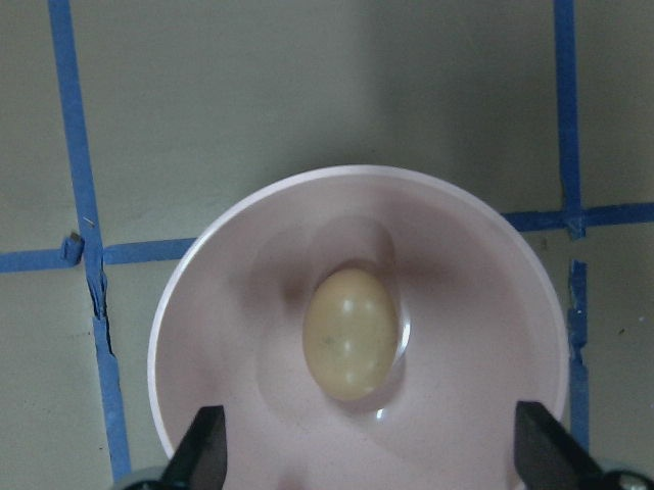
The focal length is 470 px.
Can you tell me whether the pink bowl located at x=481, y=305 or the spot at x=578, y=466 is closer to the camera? The spot at x=578, y=466
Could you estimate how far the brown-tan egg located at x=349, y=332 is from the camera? Approx. 0.199 m
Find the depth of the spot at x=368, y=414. Approx. 0.223 m
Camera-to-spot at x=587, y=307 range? Approx. 0.227 m
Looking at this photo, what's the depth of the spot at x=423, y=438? Approx. 0.210 m
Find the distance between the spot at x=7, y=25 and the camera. Approx. 0.209 m
